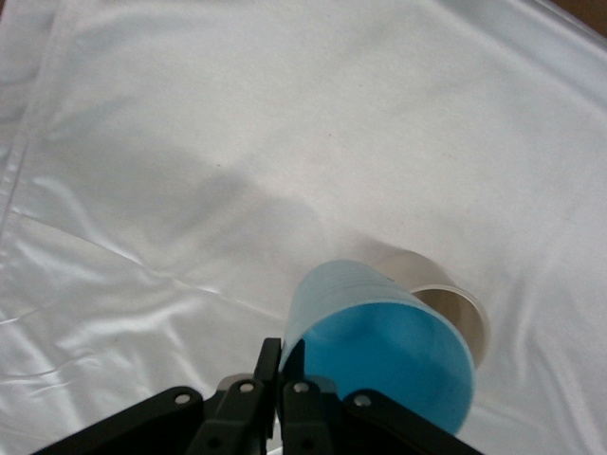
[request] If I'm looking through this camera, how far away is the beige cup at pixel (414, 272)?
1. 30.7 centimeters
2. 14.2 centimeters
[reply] 1.
